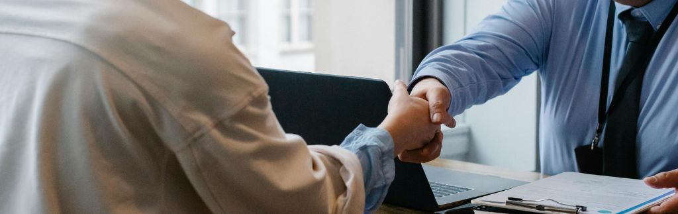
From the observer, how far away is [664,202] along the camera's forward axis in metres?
1.27

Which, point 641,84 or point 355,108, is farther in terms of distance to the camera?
point 641,84

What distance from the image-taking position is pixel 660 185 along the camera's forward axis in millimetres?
1331

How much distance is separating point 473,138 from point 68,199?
3.35 meters

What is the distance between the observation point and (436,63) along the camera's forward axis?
184 centimetres

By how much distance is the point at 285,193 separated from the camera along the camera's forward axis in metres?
0.84

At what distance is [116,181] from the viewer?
2.57 feet

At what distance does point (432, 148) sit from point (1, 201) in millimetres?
811

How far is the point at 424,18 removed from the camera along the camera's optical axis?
3770 millimetres

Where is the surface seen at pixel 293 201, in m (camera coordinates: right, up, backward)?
(-0.05, -0.11, -0.86)

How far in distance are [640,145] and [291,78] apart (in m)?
0.80

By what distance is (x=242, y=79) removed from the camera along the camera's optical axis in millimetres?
798

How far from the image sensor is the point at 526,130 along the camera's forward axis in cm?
385

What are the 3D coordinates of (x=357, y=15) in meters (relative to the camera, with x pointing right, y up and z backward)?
(0.09, 0.44, -3.63)

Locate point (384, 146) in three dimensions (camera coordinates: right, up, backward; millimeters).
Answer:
(63, -55, -1033)

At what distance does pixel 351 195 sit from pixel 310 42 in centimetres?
266

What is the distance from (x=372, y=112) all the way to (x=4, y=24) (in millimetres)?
692

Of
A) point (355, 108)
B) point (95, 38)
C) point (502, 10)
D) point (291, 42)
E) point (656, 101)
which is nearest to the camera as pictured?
point (95, 38)

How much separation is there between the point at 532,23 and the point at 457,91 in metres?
0.32

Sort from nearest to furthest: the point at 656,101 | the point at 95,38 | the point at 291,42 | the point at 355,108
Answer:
the point at 95,38 < the point at 355,108 < the point at 656,101 < the point at 291,42

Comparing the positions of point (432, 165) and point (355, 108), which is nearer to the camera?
point (355, 108)

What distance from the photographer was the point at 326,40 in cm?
360
